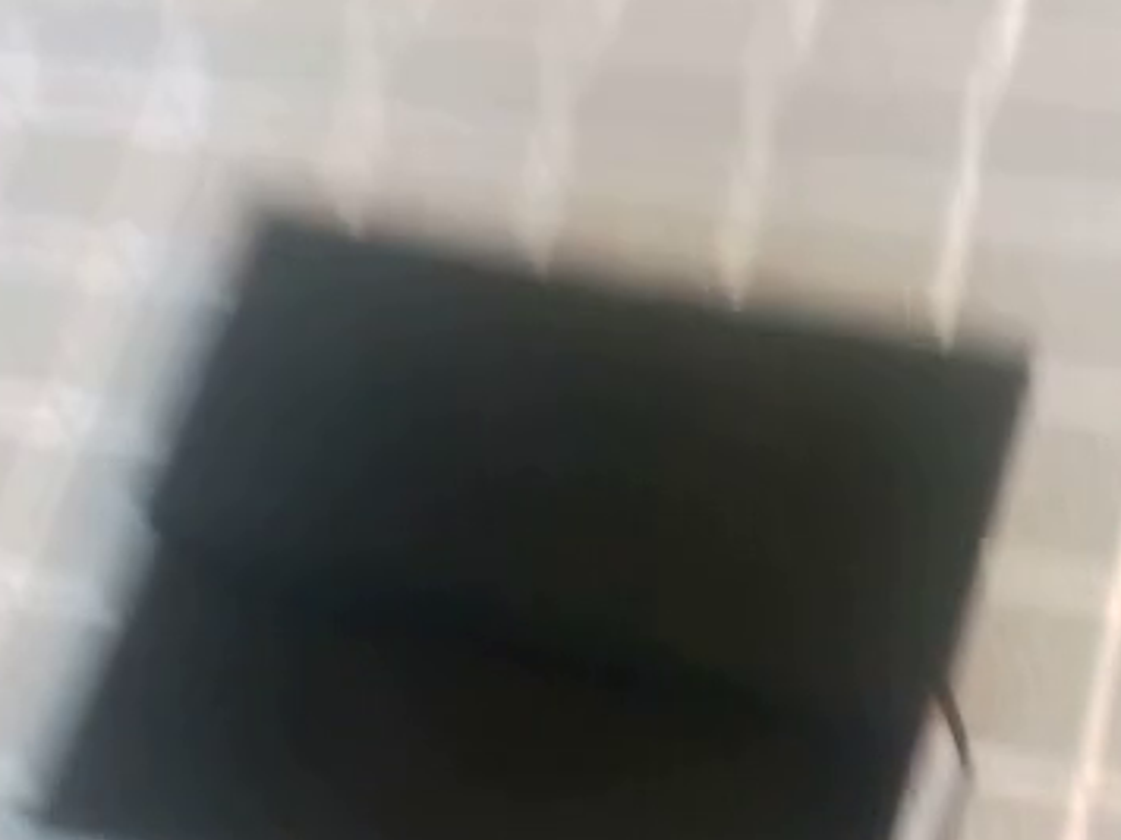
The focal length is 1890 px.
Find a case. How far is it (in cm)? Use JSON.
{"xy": [546, 643], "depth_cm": 35.2}
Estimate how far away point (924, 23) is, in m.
0.438
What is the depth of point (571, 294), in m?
0.378
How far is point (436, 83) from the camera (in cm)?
45.7
